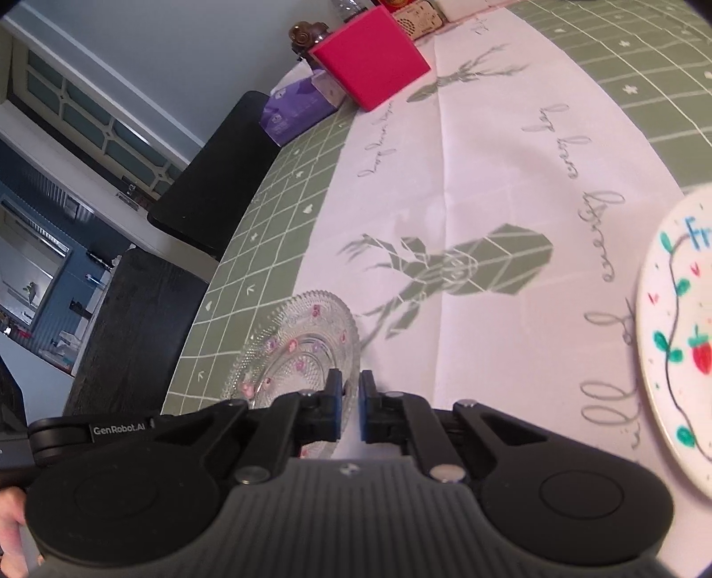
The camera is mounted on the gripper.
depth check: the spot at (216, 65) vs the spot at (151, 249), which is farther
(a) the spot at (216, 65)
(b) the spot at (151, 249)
(b) the spot at (151, 249)

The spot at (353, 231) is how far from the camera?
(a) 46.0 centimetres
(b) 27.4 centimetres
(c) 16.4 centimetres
(b) 27.4 centimetres

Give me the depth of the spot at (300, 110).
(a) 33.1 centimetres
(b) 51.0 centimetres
(b) 51.0 centimetres

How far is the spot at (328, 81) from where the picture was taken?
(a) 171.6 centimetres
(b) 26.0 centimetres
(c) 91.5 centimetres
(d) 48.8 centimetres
(d) 48.8 centimetres

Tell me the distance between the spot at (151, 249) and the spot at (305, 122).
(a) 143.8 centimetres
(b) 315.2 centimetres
(a) 143.8 centimetres

